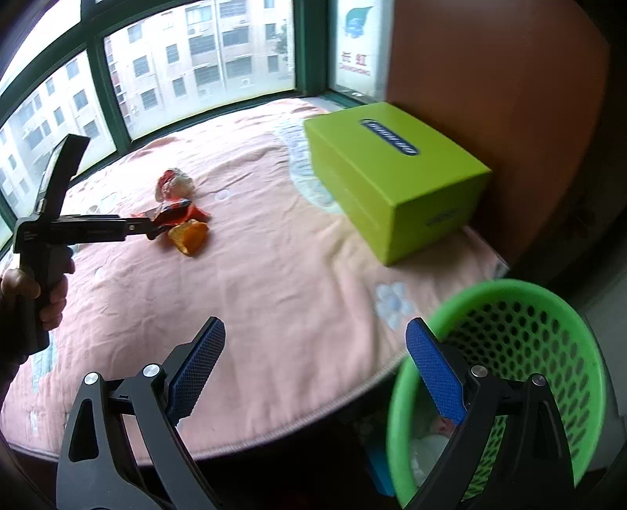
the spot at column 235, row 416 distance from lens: 158 mm
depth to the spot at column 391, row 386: 190 mm
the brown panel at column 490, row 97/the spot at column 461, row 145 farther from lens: the spot at column 461, row 145
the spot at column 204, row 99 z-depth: 571 mm
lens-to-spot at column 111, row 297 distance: 229 mm
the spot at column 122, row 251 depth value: 277 mm
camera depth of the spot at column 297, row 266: 253 mm
